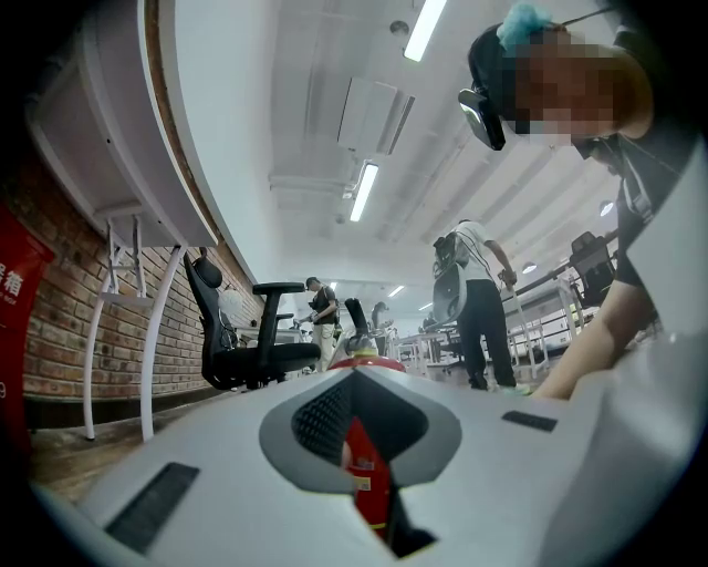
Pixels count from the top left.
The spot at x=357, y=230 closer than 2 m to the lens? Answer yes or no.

no

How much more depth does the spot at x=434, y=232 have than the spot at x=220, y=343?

3.25 m

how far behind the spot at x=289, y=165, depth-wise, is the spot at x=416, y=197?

0.75 m

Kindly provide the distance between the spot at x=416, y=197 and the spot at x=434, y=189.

0.38 m

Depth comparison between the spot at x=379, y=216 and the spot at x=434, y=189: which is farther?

the spot at x=379, y=216

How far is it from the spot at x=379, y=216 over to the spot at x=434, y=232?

1.54 m

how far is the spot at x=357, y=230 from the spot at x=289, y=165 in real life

1.99 m

